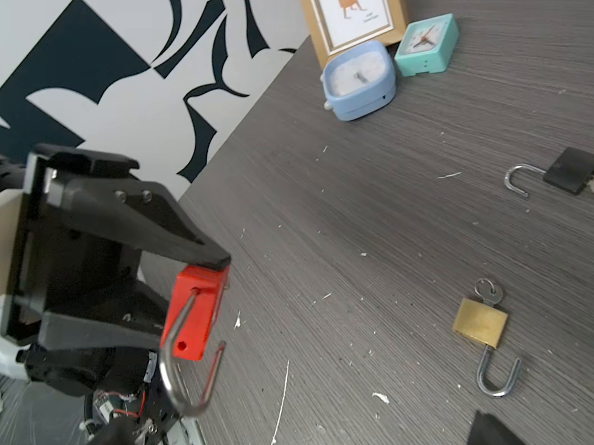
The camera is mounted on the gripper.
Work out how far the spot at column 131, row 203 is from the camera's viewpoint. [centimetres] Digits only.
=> 20.4
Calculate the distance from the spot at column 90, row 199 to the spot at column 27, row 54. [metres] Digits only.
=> 0.538
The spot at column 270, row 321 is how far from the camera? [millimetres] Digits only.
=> 433
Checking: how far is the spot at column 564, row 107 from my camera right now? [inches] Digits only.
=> 13.5
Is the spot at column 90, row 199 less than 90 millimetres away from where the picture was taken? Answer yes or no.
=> No.
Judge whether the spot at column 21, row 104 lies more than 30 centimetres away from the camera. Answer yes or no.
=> Yes.
